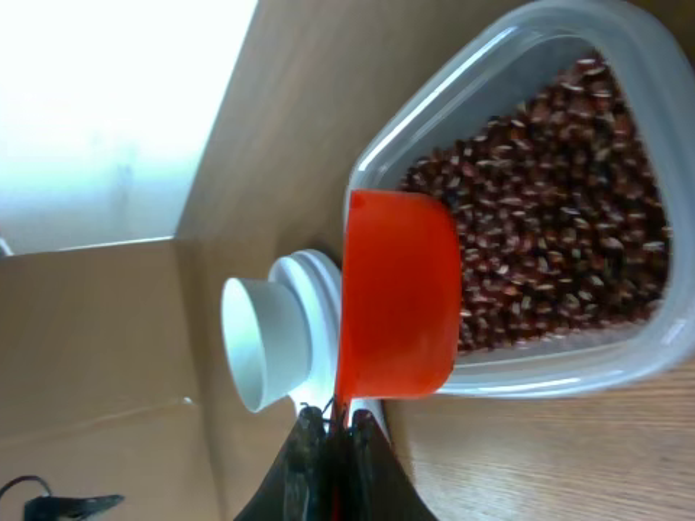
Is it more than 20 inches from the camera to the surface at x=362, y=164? No.
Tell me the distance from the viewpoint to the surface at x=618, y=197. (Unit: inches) 6.2 inches.
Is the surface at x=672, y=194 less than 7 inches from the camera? Yes.
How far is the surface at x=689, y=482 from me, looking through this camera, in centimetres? 18.3 centimetres.
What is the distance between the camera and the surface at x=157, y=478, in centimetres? 106.3 centimetres.
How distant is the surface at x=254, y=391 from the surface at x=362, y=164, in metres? 0.287 metres.
